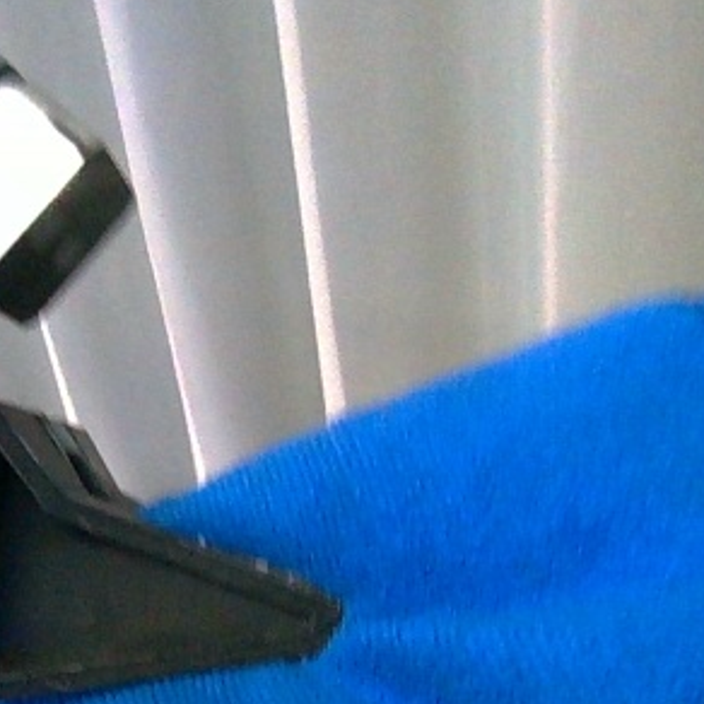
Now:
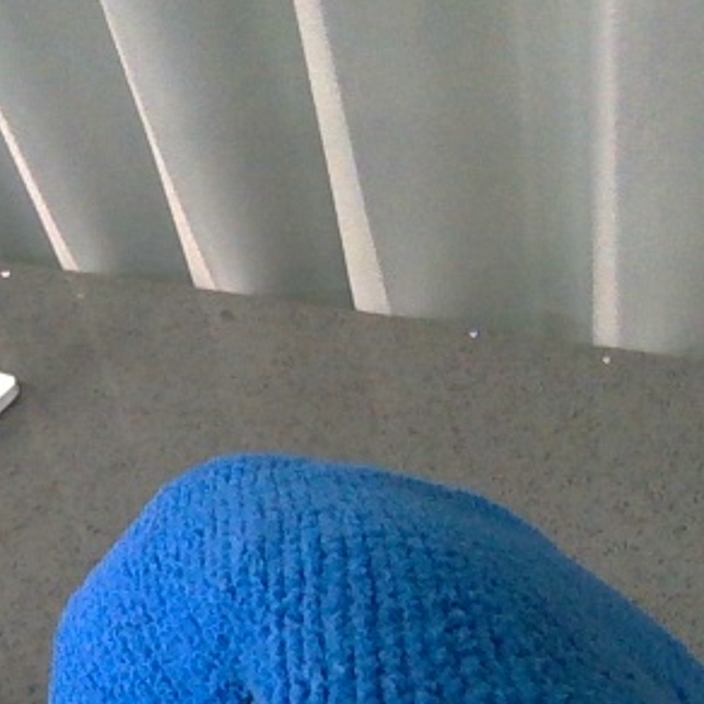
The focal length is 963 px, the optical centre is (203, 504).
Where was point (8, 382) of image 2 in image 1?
hidden
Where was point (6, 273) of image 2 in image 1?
hidden
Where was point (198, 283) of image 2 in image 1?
hidden
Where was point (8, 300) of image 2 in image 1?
hidden
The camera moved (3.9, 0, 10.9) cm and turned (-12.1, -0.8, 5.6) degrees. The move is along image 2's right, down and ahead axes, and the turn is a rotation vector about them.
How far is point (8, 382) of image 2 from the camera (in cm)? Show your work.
In image 1: hidden, so can't triangulate
Estimated depth ~ 69.0 cm
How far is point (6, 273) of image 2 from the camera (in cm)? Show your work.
In image 1: hidden, so can't triangulate
Estimated depth ~ 85.1 cm
